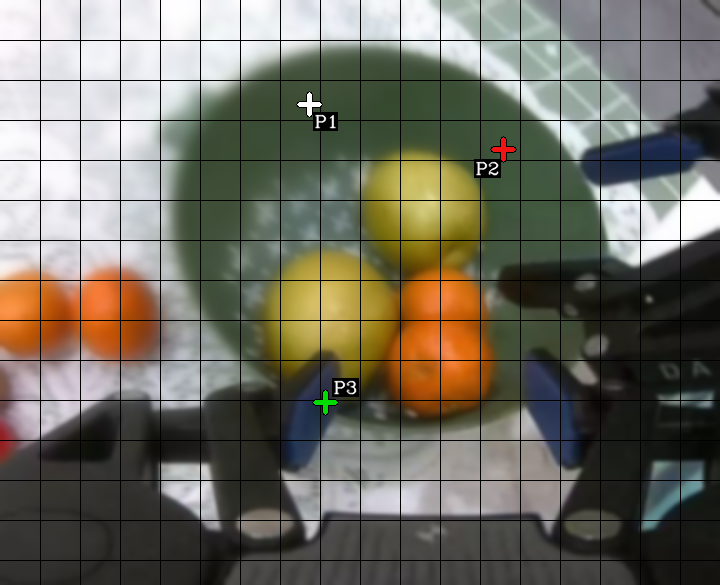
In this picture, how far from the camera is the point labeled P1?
282 millimeters
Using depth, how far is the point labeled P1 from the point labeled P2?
109 millimeters
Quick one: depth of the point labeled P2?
293 millimeters
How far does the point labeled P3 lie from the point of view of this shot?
126 millimeters
